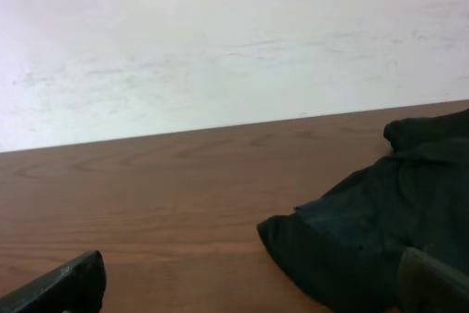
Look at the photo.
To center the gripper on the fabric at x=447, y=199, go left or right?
right
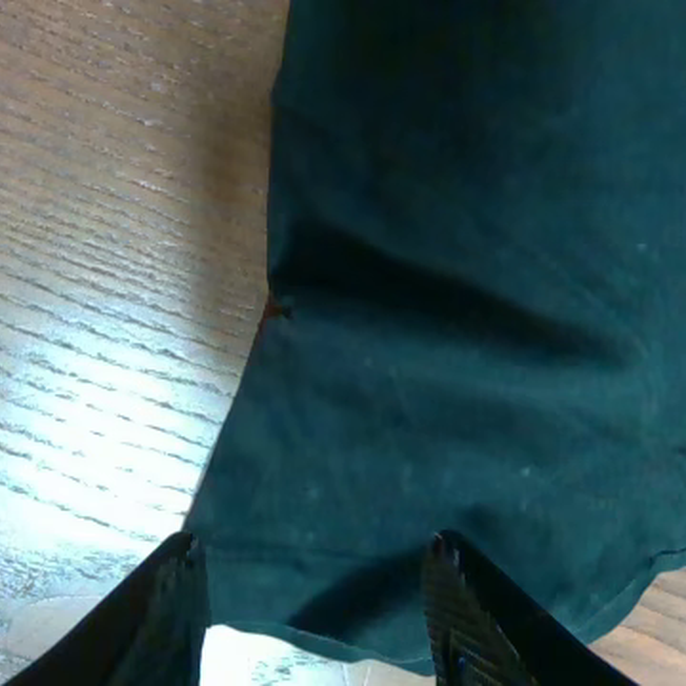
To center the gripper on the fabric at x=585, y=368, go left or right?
right
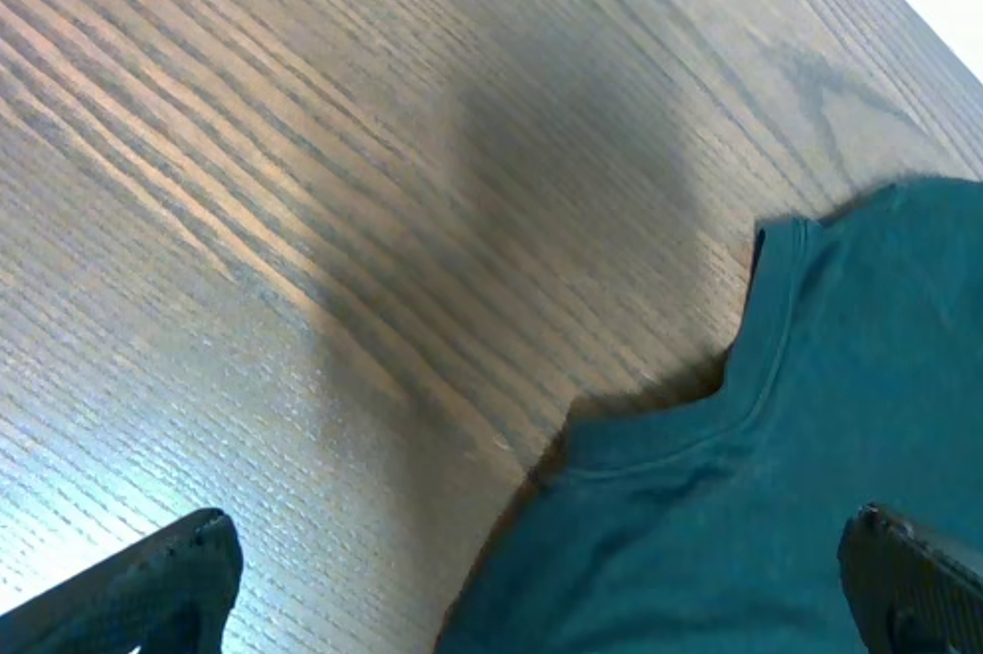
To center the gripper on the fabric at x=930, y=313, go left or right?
right
